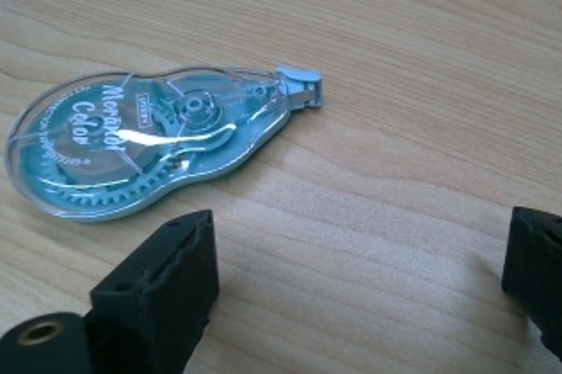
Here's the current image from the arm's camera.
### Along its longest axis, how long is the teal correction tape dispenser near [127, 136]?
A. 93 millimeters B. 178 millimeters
A. 93 millimeters

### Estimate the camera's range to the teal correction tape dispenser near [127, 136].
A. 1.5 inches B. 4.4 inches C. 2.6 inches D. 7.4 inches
B. 4.4 inches

